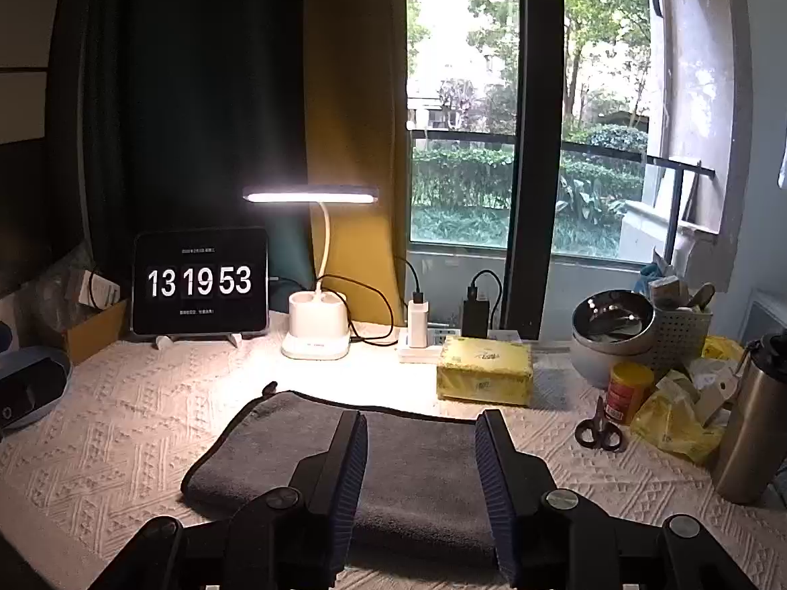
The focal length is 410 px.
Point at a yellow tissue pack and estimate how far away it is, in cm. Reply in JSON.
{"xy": [487, 371], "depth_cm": 49.7}
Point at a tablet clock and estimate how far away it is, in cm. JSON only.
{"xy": [196, 283], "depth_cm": 62.0}
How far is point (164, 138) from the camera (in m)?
0.590
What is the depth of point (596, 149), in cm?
200.8
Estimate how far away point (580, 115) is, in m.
2.057
